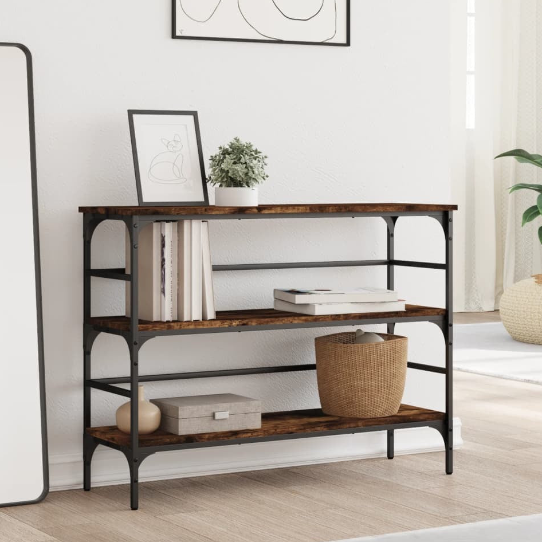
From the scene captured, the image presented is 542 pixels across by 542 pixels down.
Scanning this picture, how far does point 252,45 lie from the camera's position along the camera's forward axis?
17.1ft

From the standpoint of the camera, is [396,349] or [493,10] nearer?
[396,349]

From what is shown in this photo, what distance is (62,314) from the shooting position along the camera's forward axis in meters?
4.84

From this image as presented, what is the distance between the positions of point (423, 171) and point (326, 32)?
613 mm

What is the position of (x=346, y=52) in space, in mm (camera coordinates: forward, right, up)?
(5446, 239, 694)

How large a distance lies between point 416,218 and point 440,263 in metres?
0.18

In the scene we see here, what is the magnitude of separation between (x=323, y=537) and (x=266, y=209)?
996mm

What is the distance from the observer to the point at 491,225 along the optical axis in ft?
39.6

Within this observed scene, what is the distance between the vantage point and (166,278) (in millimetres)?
4531

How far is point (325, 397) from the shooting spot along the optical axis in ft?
16.8

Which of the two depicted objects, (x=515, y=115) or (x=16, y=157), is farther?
(x=515, y=115)

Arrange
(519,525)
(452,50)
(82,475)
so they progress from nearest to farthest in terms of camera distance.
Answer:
(519,525) < (82,475) < (452,50)

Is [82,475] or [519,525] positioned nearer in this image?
[519,525]

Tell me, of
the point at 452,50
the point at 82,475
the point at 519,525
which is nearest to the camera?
the point at 519,525

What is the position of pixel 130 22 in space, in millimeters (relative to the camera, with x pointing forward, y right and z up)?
(4924, -402, 713)

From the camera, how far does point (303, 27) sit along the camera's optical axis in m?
5.29

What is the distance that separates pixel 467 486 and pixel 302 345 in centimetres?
80

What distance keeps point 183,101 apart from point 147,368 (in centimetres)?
79

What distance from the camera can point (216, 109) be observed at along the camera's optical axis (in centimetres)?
513

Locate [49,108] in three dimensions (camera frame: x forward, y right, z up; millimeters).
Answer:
(4767, -616, 452)

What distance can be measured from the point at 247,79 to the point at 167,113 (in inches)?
17.0

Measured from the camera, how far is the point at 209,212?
4.46 meters

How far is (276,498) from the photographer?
467cm
